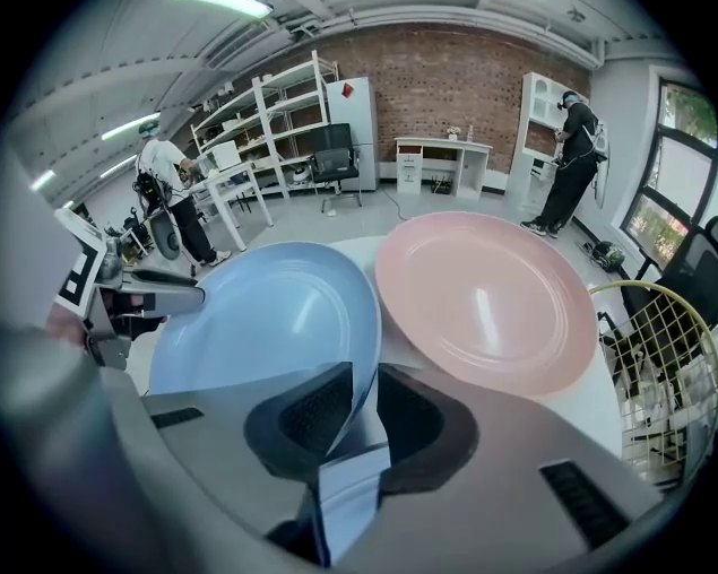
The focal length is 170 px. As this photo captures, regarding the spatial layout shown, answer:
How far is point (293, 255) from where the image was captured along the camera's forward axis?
7.28 inches

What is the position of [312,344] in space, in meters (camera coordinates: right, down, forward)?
(-0.042, 0.052, 0.149)

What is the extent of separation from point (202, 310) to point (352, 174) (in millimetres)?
1826

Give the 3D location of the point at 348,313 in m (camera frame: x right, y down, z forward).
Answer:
(-0.009, 0.023, 0.146)

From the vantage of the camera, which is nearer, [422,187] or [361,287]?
[361,287]

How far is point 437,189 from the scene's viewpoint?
2.041 metres

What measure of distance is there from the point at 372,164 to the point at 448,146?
0.969m

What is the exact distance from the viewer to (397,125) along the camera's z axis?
185.4cm

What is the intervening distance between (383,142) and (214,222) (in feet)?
10.545

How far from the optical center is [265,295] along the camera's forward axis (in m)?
0.178

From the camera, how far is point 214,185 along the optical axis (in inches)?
41.70

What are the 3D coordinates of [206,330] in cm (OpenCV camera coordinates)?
(-19.3, 5.6, 17.3)

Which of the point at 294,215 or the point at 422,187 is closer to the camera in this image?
the point at 294,215

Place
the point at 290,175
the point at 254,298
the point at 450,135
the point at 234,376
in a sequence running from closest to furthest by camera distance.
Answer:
the point at 234,376, the point at 254,298, the point at 450,135, the point at 290,175

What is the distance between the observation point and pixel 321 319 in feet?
0.511

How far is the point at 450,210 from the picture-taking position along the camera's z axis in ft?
5.451

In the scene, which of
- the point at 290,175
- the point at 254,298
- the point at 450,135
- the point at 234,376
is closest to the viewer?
the point at 234,376

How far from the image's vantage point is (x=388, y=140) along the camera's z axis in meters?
2.047

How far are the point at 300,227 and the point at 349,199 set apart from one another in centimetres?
83.9

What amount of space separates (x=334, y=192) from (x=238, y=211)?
1.799m

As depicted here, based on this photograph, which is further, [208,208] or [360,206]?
[208,208]

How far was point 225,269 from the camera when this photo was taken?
0.563 ft

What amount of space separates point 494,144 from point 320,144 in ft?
7.813
